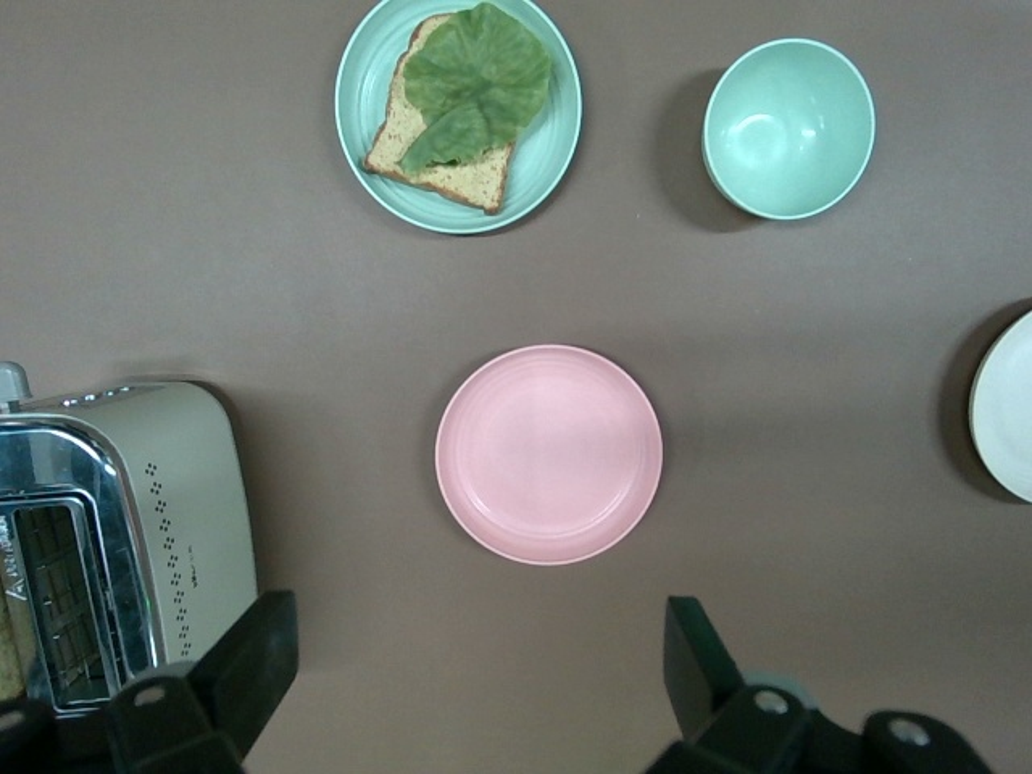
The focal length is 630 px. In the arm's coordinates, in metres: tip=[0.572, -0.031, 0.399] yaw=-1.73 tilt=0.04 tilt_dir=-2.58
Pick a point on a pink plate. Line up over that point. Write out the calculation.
Pink plate: pixel (550, 442)
Going straight down, the gripper lands at: (499, 412)
Offset right in the picture ~ 0.045 m
Offset up in the picture ~ -0.028 m
Picture right, in the arm's axes = (cos(yaw), sin(yaw)) = (cos(-1.73), sin(-1.73)) = (-0.159, -0.987)
Picture up, in the arm's axes = (-sin(yaw), cos(yaw)) = (0.987, -0.159)
Move = offset right * picture right + offset up * picture up = 0.045 * (-0.159, -0.987) + (-0.028) * (0.987, -0.159) = (-0.035, -0.040) m
Goal = tip + move = (0.572, -0.031) + (-0.035, -0.040) = (0.537, -0.071) m
Distance to move = sqrt((-0.035)**2 + (-0.040)**2) = 0.053 m
Lined up before the move (within 0.02 m)? 0.053 >= 0.02, so no
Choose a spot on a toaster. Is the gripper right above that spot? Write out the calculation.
Toaster: pixel (126, 555)
Going straight down, the gripper lands at: (499, 412)
Offset right in the picture ~ -0.235 m
Offset up in the picture ~ -0.061 m
Picture right, in the arm's axes = (cos(yaw), sin(yaw)) = (cos(-1.73), sin(-1.73)) = (-0.159, -0.987)
Picture up, in the arm's axes = (-sin(yaw), cos(yaw)) = (0.987, -0.159)
Move = offset right * picture right + offset up * picture up = -0.235 * (-0.159, -0.987) + (-0.061) * (0.987, -0.159) = (-0.023, 0.242) m
Goal = tip + move = (0.572, -0.031) + (-0.023, 0.242) = (0.549, 0.211) m
Distance to move = sqrt((-0.023)**2 + 0.242**2) = 0.243 m
Lined up (within 0.02 m)? 0.243 >= 0.02, so no
